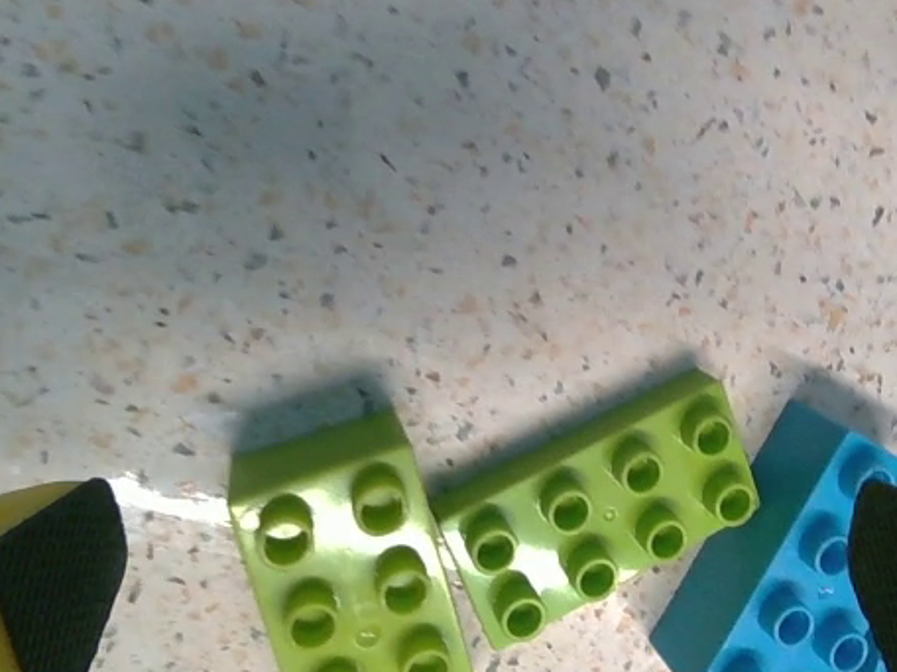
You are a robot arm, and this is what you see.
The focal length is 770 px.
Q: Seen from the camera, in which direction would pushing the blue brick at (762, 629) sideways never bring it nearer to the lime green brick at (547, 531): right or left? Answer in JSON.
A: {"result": "right"}
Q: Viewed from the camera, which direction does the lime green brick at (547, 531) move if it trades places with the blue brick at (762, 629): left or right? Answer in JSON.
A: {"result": "right"}
